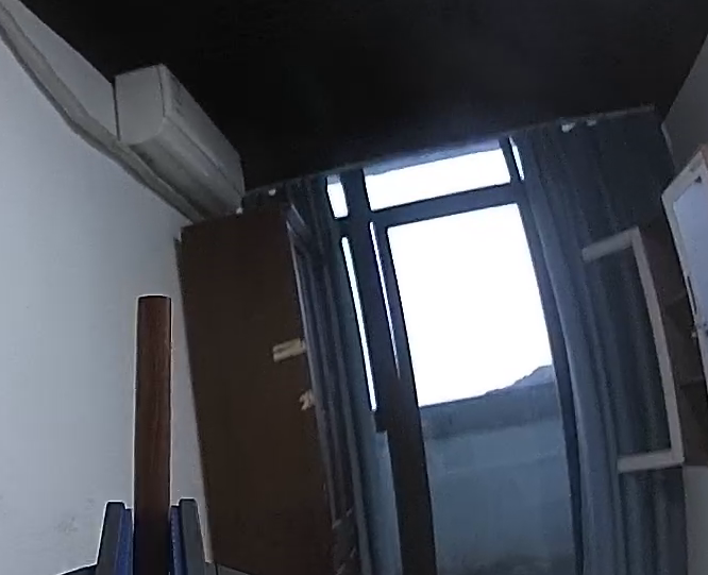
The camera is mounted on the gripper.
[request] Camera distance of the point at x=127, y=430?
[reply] 166 cm
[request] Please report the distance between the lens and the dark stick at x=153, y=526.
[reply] 10 cm
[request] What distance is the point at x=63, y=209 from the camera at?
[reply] 159 cm
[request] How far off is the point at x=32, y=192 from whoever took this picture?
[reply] 145 cm
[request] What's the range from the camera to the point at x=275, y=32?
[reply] 229 cm
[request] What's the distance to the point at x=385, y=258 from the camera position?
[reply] 327 cm
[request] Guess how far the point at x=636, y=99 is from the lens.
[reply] 292 cm
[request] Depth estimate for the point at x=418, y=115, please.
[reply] 296 cm
